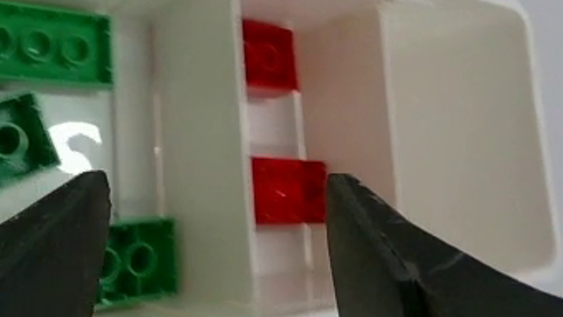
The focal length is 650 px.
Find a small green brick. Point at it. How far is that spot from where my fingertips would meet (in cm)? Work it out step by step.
Where the fingertips would meet: pixel (225, 187), depth ≈ 14.9 cm
Small green brick: pixel (139, 273), depth ≈ 25.7 cm
Ahead = object depth - fingertip depth = 25.7 - 14.9 = 10.8 cm
Right of the fingertips ≈ -3.9 cm
Down from the fingertips ≈ 4.6 cm
Distance = sqrt(ahead^2 + right^2 + down^2) = sqrt(10.8^2 + (-3.9)^2 + 4.6^2) = 12.4 cm
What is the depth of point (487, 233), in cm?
34.1
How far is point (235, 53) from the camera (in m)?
0.246
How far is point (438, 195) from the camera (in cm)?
36.6
